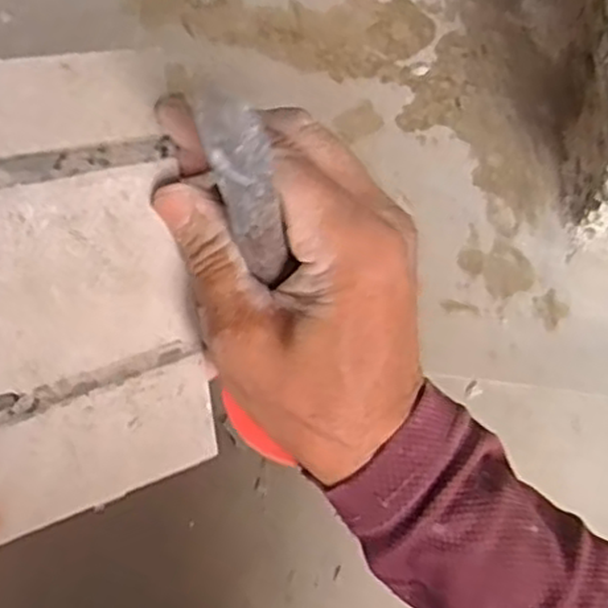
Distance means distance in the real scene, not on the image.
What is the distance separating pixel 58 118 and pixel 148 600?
1.661ft

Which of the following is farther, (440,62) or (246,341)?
(440,62)

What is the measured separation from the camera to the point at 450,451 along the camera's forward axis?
0.856 feet

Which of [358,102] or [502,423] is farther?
[358,102]

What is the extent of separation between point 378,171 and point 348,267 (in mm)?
619

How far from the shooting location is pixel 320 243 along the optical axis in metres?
0.229

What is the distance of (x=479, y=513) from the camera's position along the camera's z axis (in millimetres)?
256

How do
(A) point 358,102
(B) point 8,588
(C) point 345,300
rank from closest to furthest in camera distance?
(C) point 345,300 → (B) point 8,588 → (A) point 358,102

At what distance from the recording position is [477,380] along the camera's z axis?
747 mm

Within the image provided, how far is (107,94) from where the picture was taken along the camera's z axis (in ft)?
0.776

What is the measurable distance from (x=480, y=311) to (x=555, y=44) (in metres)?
0.360

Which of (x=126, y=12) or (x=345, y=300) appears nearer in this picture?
(x=345, y=300)

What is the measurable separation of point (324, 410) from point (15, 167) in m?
0.121

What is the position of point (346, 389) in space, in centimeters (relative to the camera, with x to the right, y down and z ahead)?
(1.3, 2.6, 23.8)

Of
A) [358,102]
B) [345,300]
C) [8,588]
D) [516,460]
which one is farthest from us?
[358,102]

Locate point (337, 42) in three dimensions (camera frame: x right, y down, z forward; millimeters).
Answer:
(38, -306, 888)

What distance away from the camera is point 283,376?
23.8 centimetres

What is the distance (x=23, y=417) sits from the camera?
0.238 m

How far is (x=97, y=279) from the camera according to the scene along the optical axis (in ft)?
0.809

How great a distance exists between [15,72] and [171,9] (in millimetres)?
712

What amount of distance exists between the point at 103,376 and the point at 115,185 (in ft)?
0.211

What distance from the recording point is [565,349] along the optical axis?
2.520 ft

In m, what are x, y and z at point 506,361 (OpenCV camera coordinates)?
(0.194, 0.055, 0.759)
